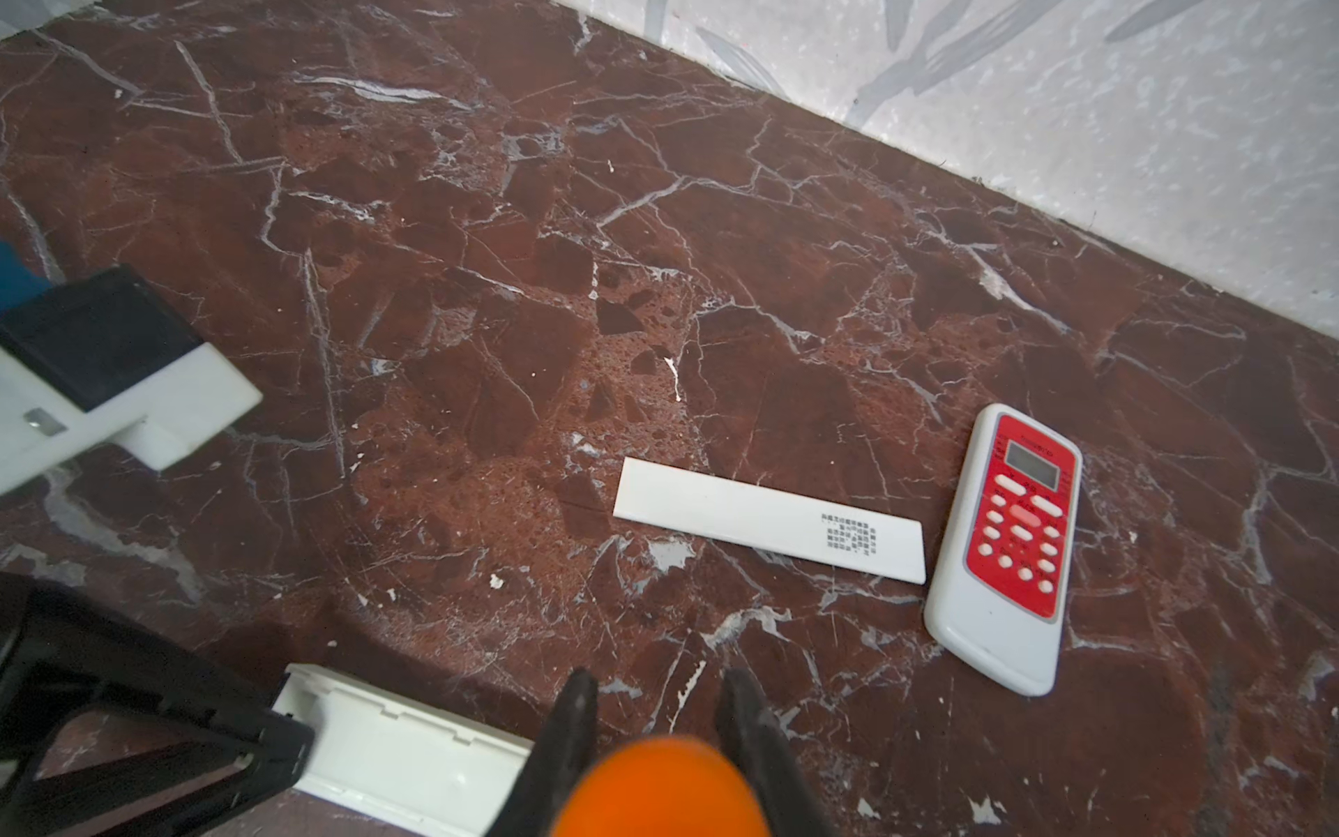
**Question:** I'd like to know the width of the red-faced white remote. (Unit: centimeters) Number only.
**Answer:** 6.1

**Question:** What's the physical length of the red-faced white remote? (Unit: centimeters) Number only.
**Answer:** 13.3

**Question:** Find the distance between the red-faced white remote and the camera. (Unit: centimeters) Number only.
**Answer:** 21.7

